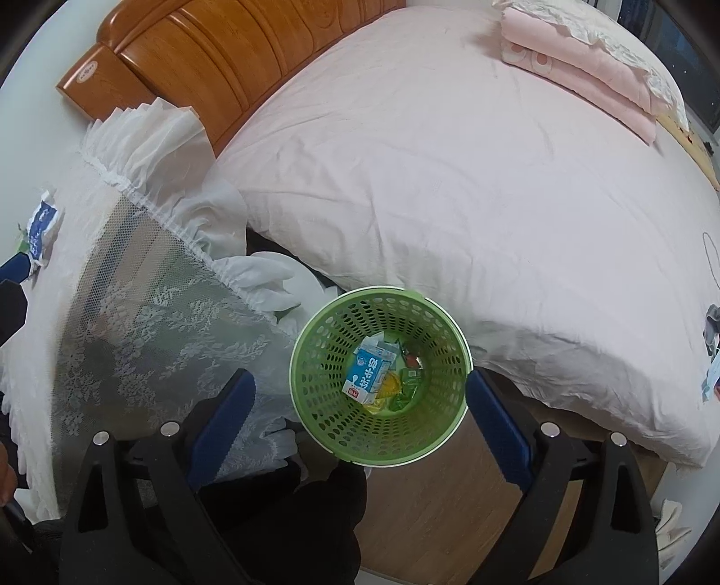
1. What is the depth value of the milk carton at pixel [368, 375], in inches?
23.1 inches
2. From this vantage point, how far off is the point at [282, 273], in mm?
350 millimeters
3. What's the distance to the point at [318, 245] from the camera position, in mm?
503 millimeters
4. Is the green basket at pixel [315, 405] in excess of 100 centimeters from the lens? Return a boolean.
false
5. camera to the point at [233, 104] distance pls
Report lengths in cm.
55.8 centimeters
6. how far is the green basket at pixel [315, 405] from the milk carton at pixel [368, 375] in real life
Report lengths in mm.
184 millimeters
